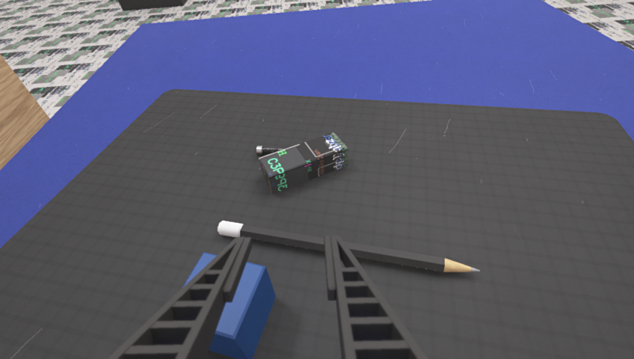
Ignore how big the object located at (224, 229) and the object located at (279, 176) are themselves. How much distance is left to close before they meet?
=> 3.1 cm
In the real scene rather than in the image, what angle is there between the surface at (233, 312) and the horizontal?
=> 0 deg
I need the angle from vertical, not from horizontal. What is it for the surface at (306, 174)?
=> 0 deg
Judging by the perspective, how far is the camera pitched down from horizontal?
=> 45 deg
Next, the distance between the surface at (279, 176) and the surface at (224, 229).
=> 4.9 cm
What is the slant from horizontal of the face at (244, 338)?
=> 90 deg
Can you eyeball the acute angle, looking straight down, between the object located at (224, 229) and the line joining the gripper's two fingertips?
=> 14 deg
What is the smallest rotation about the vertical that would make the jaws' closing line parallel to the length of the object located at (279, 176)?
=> 25 deg
